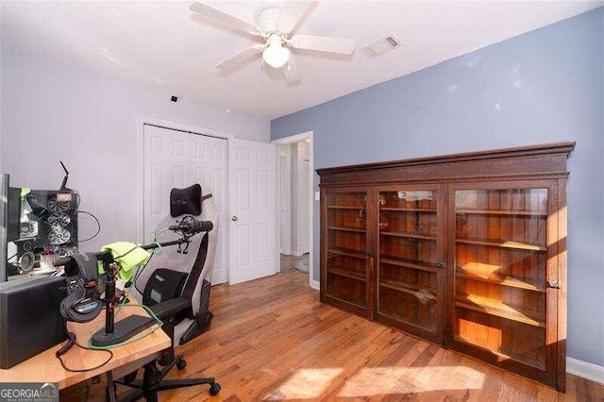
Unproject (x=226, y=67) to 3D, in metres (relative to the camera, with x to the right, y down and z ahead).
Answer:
(-0.62, -1.08, 2.14)

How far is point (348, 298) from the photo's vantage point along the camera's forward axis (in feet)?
9.72

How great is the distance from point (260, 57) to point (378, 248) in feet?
7.10

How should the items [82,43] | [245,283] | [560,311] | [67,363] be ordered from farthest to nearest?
[245,283] > [82,43] > [560,311] > [67,363]

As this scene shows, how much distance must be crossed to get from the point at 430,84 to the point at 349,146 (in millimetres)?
1074

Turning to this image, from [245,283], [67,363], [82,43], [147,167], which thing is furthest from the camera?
[245,283]

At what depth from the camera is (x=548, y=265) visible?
178 cm

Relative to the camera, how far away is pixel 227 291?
350 centimetres

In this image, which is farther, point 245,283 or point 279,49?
point 245,283

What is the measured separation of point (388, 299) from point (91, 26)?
345cm

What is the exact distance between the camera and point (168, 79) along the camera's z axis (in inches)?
115

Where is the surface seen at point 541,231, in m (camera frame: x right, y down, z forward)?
(1.72, 0.22, 1.90)

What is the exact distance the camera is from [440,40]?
218 centimetres

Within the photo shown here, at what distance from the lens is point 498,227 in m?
2.11

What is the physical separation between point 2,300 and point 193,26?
2.02m

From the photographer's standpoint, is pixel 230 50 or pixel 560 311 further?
pixel 230 50

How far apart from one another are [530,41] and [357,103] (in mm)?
1595

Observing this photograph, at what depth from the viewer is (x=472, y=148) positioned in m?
2.36

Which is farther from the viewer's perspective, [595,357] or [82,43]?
[82,43]

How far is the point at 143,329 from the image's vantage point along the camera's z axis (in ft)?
3.53

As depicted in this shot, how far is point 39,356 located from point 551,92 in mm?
3292

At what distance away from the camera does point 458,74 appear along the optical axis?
243 centimetres

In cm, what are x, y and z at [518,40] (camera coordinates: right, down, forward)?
(175, -130, 212)
